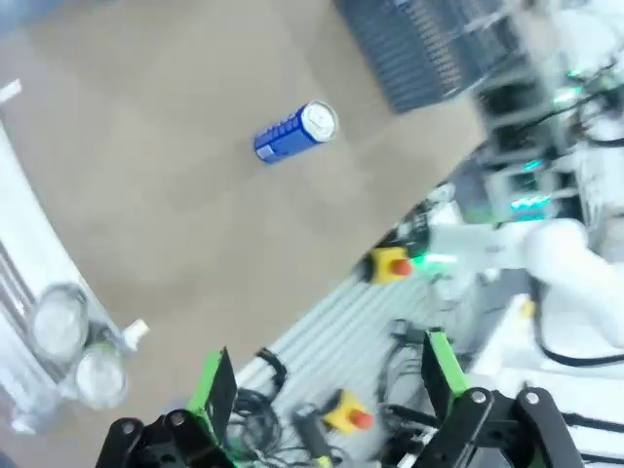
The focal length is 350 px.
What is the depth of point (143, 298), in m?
0.410
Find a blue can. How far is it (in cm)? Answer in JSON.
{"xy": [310, 127], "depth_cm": 40.3}
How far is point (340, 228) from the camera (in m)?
0.587
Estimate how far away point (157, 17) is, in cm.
40.7
